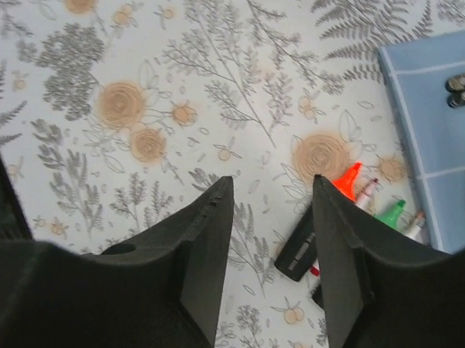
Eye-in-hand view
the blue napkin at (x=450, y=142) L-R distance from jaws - Right: 0.135 meters.
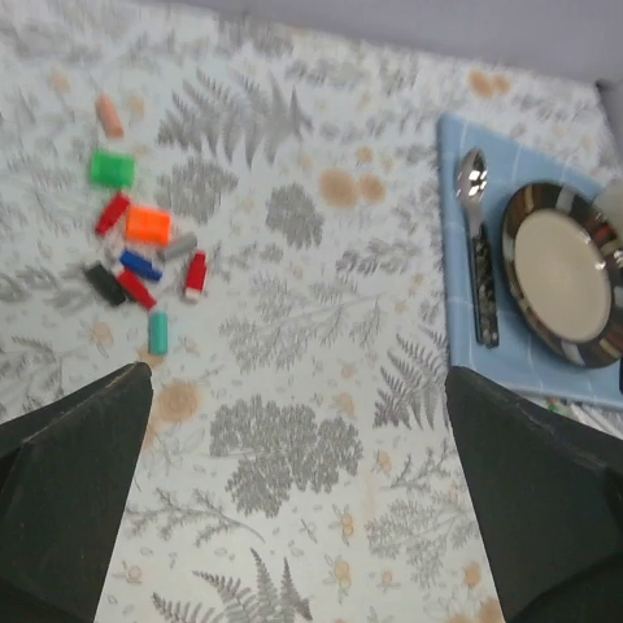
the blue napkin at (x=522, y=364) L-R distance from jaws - Right: 0.227 meters.
